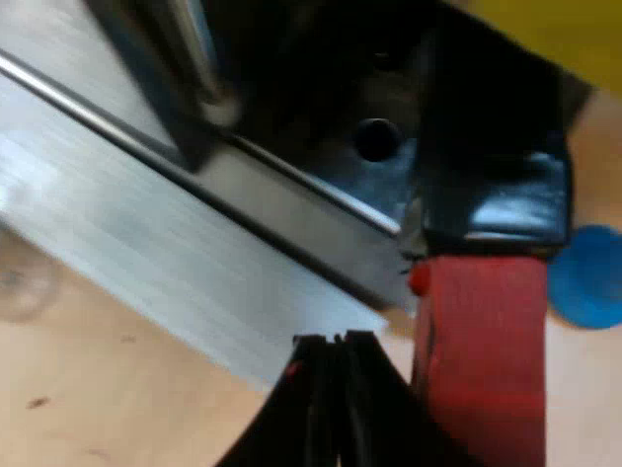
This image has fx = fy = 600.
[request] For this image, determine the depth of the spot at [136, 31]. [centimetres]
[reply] 16.4 cm
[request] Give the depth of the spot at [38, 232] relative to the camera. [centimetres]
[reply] 24.4 cm
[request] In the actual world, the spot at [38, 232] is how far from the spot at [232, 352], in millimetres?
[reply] 93 mm
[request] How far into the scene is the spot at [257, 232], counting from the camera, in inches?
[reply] 9.7 in
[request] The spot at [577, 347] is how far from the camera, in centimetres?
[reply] 28.9 cm
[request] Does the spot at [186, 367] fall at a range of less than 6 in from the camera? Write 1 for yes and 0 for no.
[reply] 0
